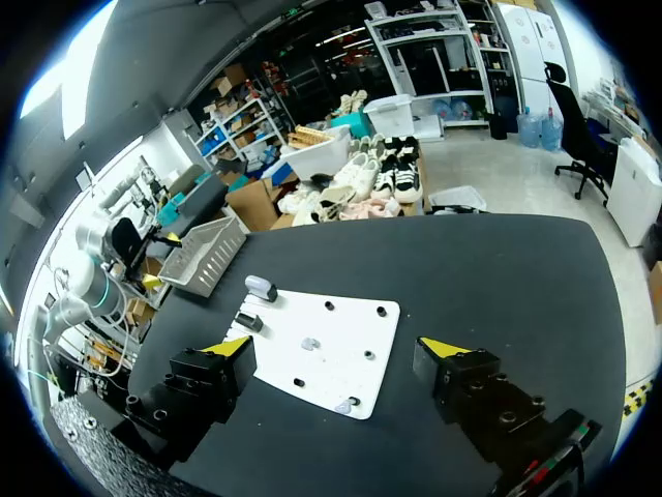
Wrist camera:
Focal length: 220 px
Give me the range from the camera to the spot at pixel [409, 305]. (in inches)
I'd say 11.0 inches.

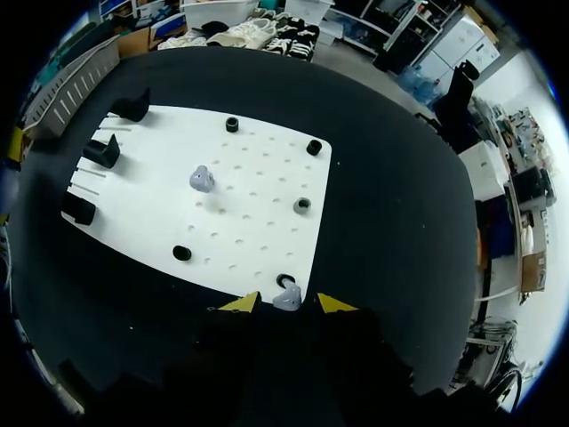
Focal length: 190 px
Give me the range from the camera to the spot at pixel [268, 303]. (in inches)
I'd say 5.5 inches.

